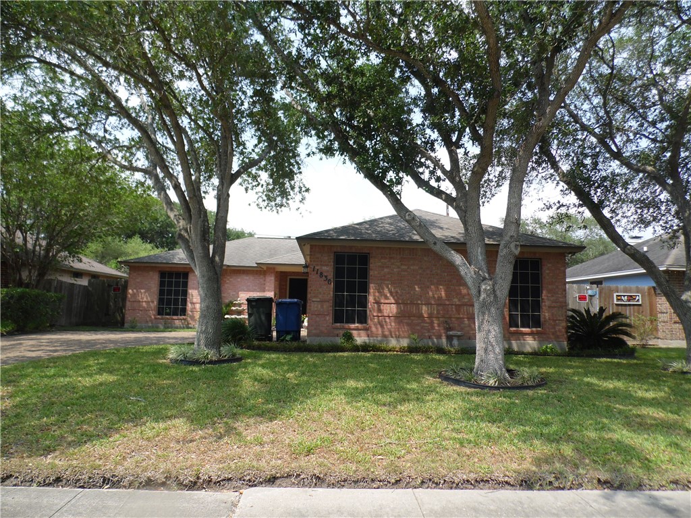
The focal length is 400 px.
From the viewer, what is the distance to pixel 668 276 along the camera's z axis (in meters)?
15.4

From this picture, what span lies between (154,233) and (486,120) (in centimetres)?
4027

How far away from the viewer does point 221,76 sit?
27.1 feet

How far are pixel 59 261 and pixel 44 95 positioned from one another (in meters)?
9.69

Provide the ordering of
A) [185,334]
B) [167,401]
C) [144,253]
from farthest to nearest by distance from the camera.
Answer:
[144,253] → [185,334] → [167,401]

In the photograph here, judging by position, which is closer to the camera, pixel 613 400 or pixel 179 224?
pixel 613 400

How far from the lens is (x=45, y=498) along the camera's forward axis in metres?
3.15

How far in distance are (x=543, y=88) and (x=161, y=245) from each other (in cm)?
4118

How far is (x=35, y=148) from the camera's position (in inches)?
387

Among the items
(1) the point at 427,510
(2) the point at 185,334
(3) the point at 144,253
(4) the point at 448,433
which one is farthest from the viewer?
(3) the point at 144,253

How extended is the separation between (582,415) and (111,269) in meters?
27.7

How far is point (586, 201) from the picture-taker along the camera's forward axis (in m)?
9.60

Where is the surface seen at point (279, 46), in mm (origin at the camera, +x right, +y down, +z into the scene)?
(-1433, -4576, 8719)

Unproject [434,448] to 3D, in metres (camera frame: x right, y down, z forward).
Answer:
(0.88, 1.86, 3.98)

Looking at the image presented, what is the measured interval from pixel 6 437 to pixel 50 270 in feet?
52.1

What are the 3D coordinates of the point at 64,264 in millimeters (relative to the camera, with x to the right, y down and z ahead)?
(-13781, 281, 19828)

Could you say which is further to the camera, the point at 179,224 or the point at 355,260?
the point at 355,260

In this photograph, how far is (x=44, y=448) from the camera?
12.6 ft

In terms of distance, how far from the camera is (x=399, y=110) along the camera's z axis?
26.7ft

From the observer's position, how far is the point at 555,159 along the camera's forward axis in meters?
10.0

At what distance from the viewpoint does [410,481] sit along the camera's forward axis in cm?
342

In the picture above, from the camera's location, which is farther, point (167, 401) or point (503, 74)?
point (503, 74)

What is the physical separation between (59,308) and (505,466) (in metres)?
16.9
